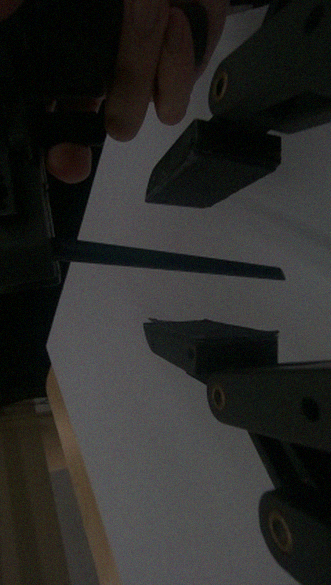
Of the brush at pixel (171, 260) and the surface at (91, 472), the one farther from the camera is the surface at (91, 472).
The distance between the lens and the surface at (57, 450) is 188.6 cm.
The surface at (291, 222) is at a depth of 18.9 cm.
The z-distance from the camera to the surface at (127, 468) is 30.6 cm.
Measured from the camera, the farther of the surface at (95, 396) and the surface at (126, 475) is the surface at (95, 396).
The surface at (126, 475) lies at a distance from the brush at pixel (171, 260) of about 29.1 cm.
